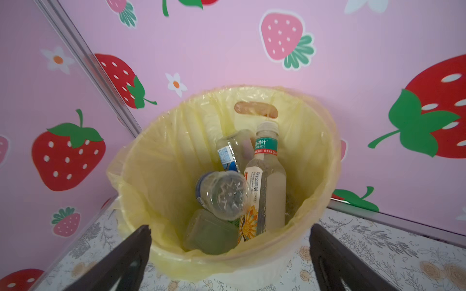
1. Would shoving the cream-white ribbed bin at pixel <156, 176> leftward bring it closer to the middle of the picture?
no
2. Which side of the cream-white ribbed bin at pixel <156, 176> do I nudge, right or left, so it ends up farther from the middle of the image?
right
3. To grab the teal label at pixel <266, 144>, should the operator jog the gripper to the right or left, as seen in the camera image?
right
